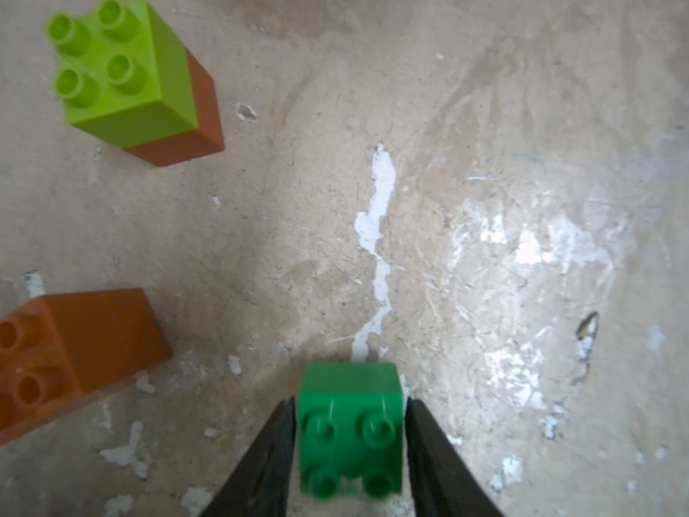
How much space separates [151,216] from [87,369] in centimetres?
6.1

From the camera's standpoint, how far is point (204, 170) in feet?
0.417

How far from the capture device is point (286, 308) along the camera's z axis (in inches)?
4.75

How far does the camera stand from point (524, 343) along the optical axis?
4.33 inches

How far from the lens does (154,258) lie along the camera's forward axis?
0.420 ft

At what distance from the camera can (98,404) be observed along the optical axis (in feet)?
0.421

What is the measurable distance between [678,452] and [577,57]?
14.5 cm

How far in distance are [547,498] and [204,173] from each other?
0.598 ft

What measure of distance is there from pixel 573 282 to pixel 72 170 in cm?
21.8

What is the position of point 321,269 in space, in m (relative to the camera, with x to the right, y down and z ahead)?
(-0.009, 0.004, 0.120)

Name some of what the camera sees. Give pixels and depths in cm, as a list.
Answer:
- green brick (350, 429): 8.5 cm

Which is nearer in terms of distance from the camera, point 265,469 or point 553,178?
point 265,469

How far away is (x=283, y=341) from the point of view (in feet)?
0.395

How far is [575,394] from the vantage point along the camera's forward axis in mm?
107

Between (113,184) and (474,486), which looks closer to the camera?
(474,486)

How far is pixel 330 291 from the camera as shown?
0.119 m

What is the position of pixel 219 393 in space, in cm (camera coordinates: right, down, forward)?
(-5.1, 5.2, 12.2)

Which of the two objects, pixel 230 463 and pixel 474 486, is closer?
pixel 474 486
